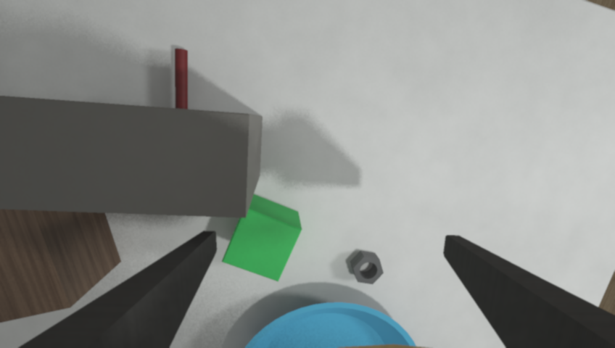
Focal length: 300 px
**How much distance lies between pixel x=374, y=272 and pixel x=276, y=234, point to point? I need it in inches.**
3.3 inches

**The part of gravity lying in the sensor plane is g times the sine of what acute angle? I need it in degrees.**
12 degrees

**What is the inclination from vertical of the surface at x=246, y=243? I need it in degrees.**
90 degrees

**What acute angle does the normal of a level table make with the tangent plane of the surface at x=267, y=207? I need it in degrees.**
0 degrees

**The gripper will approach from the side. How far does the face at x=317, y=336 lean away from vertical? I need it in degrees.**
90 degrees

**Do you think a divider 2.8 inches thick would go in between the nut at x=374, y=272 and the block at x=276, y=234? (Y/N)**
N

